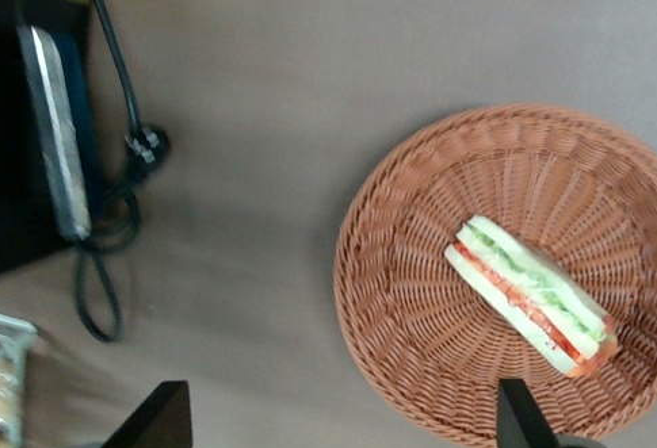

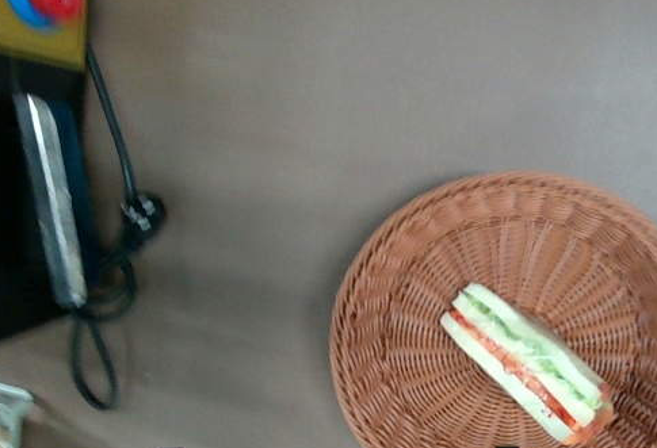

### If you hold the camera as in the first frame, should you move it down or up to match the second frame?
up

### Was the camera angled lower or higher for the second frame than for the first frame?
higher

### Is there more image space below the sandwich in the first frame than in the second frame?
yes

